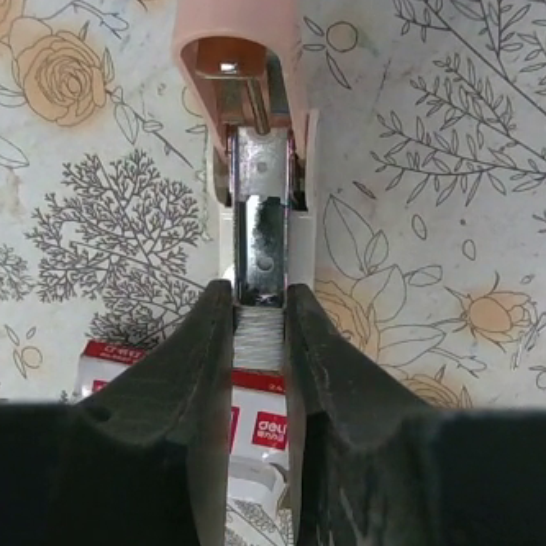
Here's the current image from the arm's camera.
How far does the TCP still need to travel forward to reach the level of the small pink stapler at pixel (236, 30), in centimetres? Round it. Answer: 1 centimetre along the approach axis.
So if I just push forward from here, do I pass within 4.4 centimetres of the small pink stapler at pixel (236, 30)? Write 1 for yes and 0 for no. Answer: 0
